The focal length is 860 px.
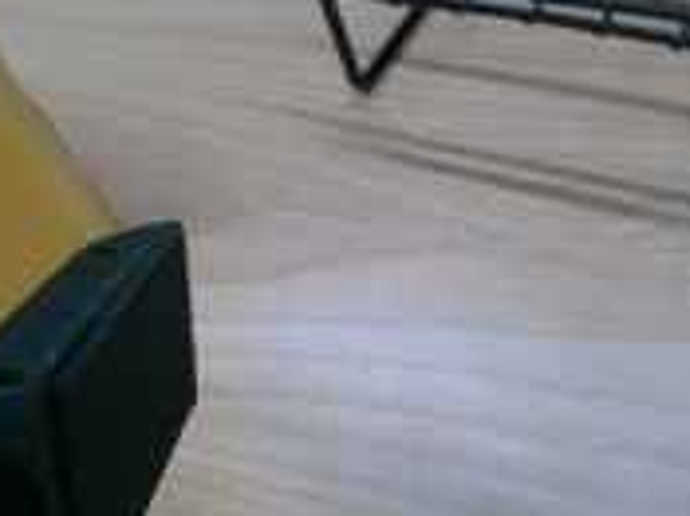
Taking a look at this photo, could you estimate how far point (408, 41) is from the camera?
256mm

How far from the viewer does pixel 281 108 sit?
9.93 inches

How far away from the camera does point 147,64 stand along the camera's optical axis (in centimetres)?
28.3

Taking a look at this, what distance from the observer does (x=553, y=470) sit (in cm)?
16.6

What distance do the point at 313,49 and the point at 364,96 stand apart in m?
0.031

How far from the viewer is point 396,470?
6.88 inches

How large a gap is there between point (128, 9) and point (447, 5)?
148mm

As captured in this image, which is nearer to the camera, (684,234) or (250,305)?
(684,234)

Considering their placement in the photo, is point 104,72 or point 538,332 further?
point 104,72

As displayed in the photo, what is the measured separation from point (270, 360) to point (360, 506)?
0.043m

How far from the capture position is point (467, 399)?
180mm

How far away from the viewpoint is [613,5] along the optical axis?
6.92 inches

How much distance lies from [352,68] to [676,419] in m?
0.128

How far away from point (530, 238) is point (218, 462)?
8.7 cm

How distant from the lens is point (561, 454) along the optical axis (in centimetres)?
16.7

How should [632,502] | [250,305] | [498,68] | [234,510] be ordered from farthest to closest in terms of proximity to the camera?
[498,68] > [250,305] > [234,510] > [632,502]

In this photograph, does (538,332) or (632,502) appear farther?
(538,332)

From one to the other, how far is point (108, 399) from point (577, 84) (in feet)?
0.593

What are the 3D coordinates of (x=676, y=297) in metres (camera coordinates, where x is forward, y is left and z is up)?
(0.180, -0.072, -0.009)

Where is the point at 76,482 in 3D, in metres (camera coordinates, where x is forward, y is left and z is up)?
(0.071, 0.021, -0.018)

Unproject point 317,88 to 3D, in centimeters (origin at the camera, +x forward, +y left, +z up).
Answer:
(25.3, 0.7, 5.0)

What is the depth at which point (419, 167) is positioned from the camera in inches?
8.77

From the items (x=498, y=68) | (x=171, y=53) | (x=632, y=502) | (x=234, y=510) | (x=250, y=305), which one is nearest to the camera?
(x=632, y=502)
